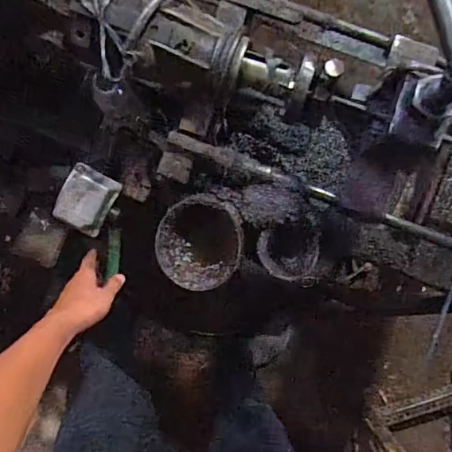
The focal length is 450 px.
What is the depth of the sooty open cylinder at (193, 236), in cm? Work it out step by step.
Edges: (199, 193), (199, 291)
True size: about 13.5 cm
Size in pixels = 291 - 193 = 98 px
Depth = focal length * true size / size in pixels = 450 * 13.5 / 98 = 62.0 cm
